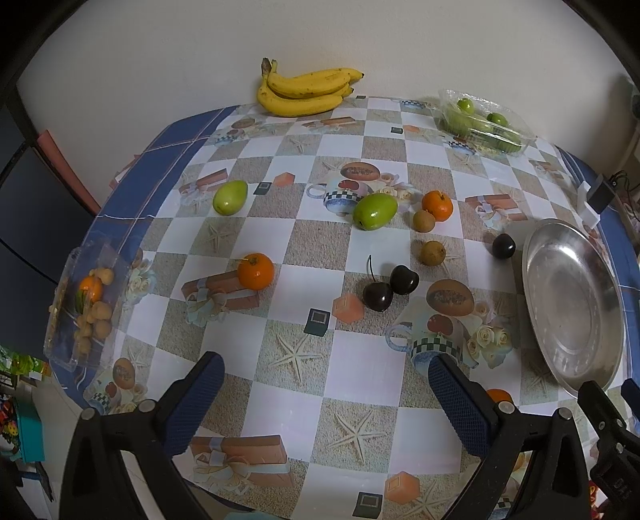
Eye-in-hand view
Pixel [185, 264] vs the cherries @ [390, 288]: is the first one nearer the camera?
No
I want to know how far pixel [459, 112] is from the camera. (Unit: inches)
12 inches
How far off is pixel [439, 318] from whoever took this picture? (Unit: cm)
22 centimeters
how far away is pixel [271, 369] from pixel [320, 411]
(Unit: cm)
6 centimeters
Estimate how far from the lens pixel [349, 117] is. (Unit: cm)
38 centimeters
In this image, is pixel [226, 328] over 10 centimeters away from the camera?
Yes
